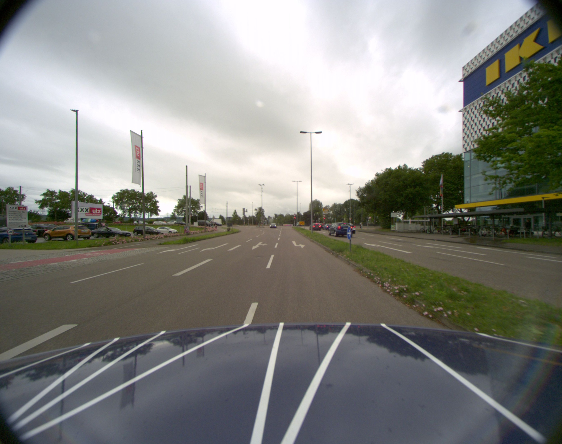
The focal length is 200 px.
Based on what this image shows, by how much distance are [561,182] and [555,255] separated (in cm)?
580

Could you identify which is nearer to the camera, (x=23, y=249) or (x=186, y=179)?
(x=23, y=249)

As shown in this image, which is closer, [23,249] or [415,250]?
[415,250]

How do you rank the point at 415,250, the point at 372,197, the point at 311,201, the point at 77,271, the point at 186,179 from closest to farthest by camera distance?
the point at 77,271 < the point at 415,250 < the point at 311,201 < the point at 186,179 < the point at 372,197

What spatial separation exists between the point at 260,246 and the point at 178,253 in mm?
5559

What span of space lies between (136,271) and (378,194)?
38019mm

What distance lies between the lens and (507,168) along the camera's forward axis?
15.4 metres

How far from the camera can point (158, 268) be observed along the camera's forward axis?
324 inches

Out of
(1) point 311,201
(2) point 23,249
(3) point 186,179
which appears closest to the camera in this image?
(2) point 23,249

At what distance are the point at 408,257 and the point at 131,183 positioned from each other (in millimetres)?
23086

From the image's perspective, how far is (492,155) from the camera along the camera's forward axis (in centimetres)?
1830

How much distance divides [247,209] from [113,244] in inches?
2252

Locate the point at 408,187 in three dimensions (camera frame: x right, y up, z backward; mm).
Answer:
(20349, 5925, -31691)

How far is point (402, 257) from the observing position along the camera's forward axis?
901cm

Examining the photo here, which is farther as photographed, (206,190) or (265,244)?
(206,190)

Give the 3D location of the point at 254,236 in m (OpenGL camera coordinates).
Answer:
(-3.53, -1.62, -25.63)

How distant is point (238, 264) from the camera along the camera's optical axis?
835 centimetres

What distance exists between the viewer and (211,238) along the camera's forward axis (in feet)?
79.2

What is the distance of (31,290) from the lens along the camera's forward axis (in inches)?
225

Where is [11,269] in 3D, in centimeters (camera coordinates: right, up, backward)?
(-1146, -190, -835)

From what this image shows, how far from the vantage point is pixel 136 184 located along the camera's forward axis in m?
19.2

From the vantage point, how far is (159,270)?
7778 millimetres

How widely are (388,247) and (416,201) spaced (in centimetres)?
2316
